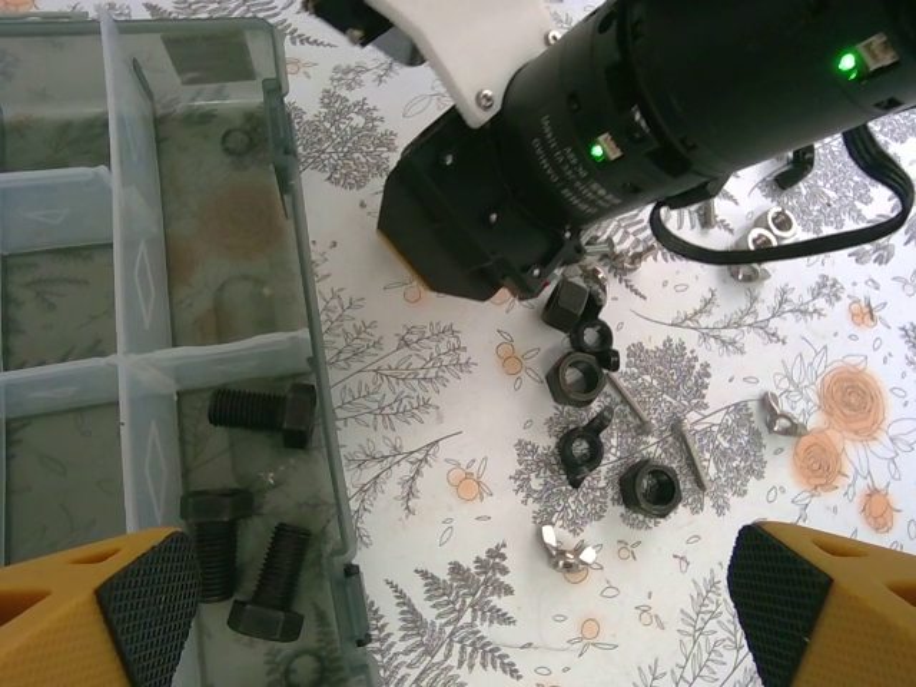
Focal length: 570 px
Would it be wrong to deny that the black screw at (288, 414) is to the right of the black nut at (650, 485), from the camera's perspective? No
From this camera angle, which side of the black screw at (288, 414) should you search to find the black nut at (650, 485): right or left? Right
